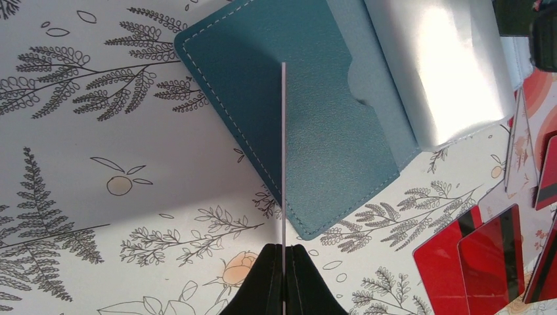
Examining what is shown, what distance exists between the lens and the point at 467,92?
0.127 m

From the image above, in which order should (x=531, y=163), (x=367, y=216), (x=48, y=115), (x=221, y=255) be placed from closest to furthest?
(x=48, y=115), (x=221, y=255), (x=367, y=216), (x=531, y=163)

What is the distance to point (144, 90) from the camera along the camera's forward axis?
10.2cm

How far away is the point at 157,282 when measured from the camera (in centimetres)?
12.1

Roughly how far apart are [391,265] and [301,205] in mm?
75

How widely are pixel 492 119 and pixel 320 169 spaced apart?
0.279ft

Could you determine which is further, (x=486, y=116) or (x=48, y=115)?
(x=486, y=116)

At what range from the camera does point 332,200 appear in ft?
0.452

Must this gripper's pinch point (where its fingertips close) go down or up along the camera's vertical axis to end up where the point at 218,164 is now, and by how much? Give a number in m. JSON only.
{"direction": "up", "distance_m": 0.031}

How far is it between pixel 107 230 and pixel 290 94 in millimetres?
90

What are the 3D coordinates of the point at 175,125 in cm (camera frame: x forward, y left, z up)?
(10.8, 4.0, 1.2)

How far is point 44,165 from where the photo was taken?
0.320 feet

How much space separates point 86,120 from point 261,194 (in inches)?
2.85

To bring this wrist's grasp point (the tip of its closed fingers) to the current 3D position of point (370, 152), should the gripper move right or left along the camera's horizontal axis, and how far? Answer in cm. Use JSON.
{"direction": "right", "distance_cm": 4.2}

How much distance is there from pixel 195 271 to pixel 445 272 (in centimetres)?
15.7

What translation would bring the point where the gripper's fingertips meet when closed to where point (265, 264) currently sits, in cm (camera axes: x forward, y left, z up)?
(-2.0, 0.6, 0.6)

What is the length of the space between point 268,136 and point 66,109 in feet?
0.237

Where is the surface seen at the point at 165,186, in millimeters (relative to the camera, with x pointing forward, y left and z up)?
(113, 45, -12)

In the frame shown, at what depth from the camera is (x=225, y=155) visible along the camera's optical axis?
0.118 m

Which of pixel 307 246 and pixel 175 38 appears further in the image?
pixel 307 246

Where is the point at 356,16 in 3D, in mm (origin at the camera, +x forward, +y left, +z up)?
(120, -33, 60)

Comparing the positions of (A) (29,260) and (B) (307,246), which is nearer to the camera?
(A) (29,260)

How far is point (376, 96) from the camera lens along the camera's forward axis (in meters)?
0.131

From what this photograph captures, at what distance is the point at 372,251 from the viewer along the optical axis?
157 mm

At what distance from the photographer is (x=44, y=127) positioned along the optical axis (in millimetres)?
95

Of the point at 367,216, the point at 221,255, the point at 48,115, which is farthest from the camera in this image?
the point at 367,216

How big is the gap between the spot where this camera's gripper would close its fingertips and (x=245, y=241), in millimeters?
39
